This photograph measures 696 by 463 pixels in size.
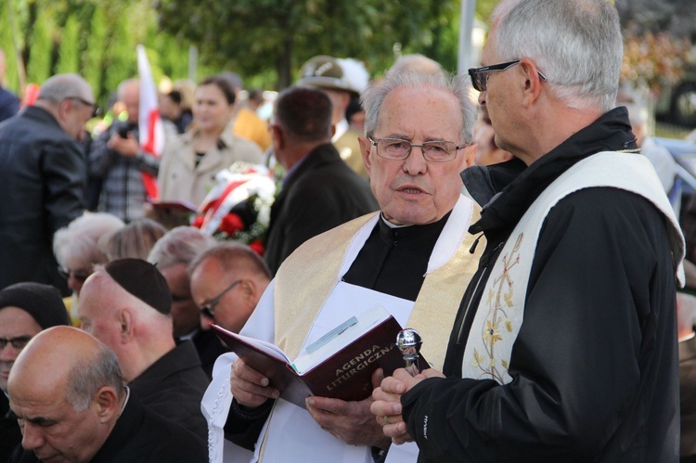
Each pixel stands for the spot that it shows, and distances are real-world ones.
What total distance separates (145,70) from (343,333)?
6294 millimetres

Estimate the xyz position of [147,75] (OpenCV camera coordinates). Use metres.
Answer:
(-1.72, -1.33, 8.54)

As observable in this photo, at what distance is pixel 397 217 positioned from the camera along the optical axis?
130 inches

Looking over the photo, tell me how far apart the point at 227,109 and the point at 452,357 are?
607 cm

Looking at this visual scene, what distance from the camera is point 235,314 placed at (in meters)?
4.68

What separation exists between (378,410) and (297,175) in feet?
11.5

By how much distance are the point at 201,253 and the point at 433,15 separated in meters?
5.72

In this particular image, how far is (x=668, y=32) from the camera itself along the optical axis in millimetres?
25422

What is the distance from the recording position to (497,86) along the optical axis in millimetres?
2211

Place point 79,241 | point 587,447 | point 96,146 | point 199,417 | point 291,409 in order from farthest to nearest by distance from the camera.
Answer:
point 96,146
point 79,241
point 199,417
point 291,409
point 587,447

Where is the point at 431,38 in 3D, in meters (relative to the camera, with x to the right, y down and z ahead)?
(0.90, -2.09, 10.78)

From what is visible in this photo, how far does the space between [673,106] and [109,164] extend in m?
21.3

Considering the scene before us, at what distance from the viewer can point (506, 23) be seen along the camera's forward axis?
2217 mm

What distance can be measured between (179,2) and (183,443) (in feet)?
22.8

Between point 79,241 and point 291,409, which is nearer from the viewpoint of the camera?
point 291,409

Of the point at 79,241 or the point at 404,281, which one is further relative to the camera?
the point at 79,241

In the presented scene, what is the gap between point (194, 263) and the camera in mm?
4836

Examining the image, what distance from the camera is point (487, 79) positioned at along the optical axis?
2.24 metres

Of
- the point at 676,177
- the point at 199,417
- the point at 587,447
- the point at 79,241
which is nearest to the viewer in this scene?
the point at 587,447

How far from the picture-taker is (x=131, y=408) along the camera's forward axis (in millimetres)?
3689

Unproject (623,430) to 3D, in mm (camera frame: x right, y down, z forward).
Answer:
(542, 393, 1967)

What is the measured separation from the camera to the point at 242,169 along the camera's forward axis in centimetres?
620

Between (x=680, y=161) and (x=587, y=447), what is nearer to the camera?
(x=587, y=447)
